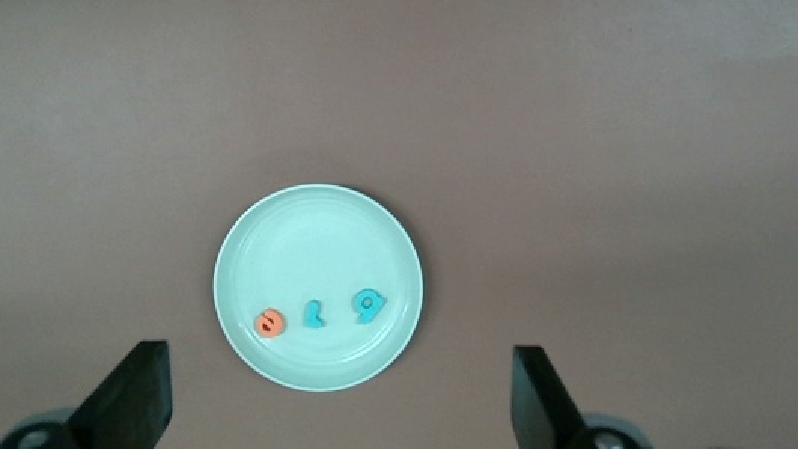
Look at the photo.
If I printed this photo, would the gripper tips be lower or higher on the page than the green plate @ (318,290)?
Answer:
In the photo, the gripper tips appear lower than the green plate @ (318,290).
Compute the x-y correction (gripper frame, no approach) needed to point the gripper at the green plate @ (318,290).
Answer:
Go 5.1 cm left and 12.8 cm down.
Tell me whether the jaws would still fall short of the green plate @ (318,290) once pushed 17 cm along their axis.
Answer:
yes
